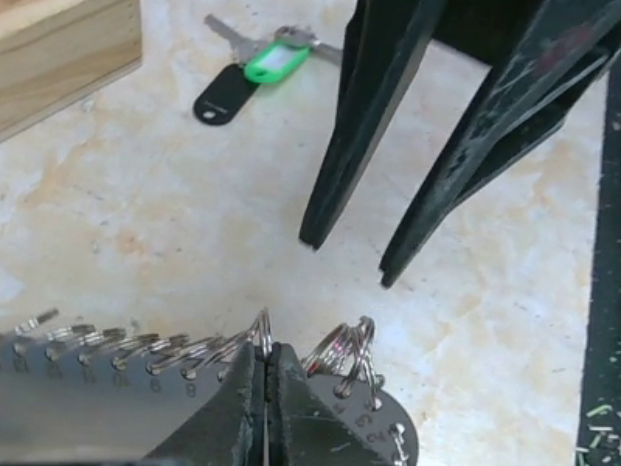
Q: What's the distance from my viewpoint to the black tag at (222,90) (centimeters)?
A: roughly 32.6 cm
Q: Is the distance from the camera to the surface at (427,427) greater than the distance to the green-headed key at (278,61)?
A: no
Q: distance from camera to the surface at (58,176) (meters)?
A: roughly 0.277 m
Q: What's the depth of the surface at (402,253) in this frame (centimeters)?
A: roughly 13.8 cm
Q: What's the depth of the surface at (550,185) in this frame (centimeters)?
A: roughly 33.4 cm
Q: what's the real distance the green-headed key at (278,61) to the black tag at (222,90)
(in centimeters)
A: roughly 3.8 cm
